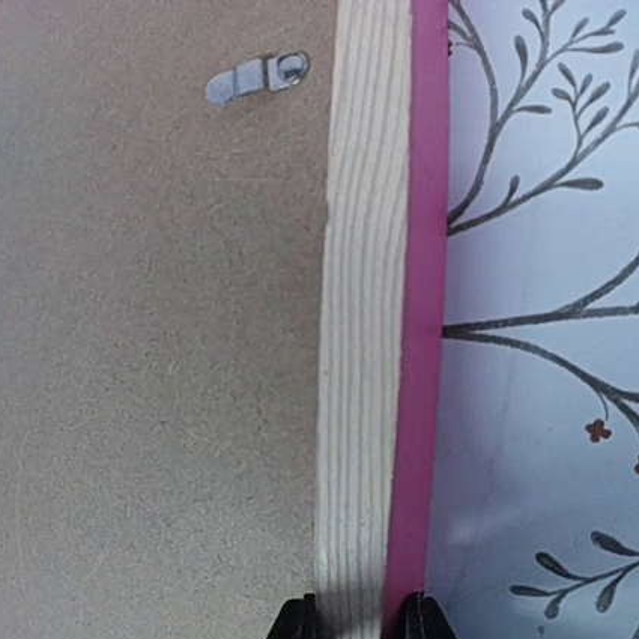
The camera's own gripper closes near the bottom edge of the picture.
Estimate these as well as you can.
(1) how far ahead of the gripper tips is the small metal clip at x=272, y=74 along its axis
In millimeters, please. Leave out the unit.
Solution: 55
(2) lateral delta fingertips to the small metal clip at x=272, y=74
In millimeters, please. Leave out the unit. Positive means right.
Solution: -19
